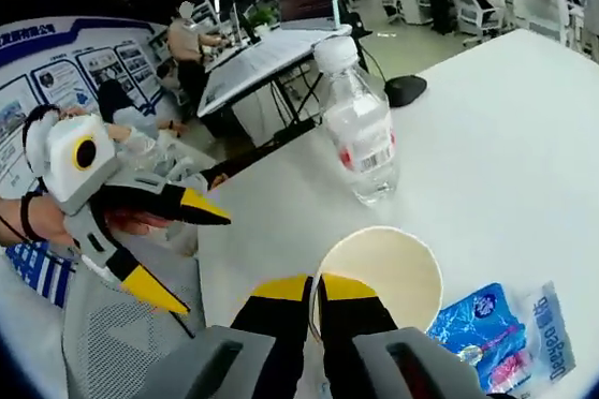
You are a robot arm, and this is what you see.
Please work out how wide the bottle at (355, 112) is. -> 53 mm
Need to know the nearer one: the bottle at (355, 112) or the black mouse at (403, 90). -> The bottle
